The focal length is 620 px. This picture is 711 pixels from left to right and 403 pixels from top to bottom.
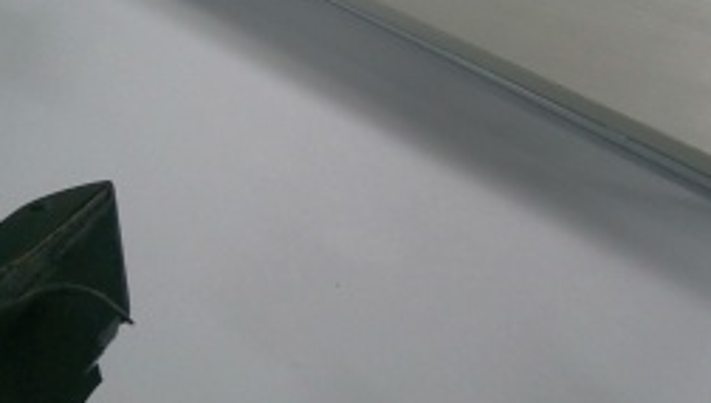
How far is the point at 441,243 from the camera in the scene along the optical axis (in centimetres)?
21.3

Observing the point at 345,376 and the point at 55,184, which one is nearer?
the point at 345,376

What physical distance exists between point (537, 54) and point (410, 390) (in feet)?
0.45

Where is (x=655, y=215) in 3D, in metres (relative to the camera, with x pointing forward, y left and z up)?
(0.211, -0.104, -0.005)

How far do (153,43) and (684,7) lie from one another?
0.778 ft

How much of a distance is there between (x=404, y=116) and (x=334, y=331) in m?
0.09

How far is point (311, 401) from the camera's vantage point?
188 millimetres

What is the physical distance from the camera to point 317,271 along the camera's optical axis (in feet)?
0.70

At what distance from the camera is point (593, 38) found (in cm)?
24.2

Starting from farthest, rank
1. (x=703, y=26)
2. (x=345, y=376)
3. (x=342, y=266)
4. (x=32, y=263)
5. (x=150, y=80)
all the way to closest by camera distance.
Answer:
(x=150, y=80)
(x=703, y=26)
(x=342, y=266)
(x=345, y=376)
(x=32, y=263)

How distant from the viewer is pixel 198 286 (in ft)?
0.70

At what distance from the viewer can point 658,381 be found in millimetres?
181

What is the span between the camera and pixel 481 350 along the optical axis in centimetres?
19.1

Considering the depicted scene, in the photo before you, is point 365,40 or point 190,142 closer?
point 190,142

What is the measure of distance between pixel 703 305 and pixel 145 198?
0.20 metres

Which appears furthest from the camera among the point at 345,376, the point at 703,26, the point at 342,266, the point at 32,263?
the point at 703,26

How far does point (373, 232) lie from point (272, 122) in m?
0.07

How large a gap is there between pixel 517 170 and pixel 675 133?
2.19 inches

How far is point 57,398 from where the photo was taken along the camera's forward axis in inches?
2.91

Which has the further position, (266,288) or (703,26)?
(703,26)

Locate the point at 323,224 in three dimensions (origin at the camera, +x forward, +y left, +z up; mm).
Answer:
(223, 12, -8)

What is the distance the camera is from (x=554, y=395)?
18.2 centimetres

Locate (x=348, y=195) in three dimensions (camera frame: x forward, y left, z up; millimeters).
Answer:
(229, 3, 2)
